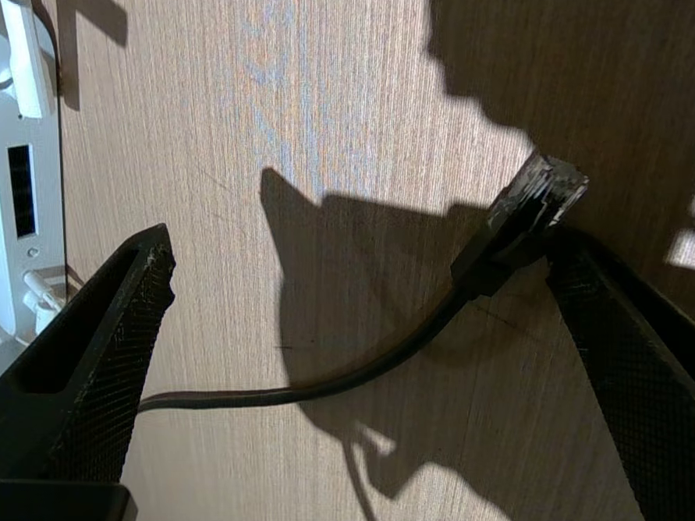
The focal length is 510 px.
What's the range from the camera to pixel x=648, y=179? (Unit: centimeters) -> 11.4 centimeters
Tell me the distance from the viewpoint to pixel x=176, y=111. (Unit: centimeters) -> 19.2 centimeters
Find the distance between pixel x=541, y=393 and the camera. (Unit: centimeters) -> 14.6 centimeters
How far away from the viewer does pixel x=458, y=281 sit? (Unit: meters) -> 0.135 meters
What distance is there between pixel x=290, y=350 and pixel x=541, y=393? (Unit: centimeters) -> 9.6 centimeters
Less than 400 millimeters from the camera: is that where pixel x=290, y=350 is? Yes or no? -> yes
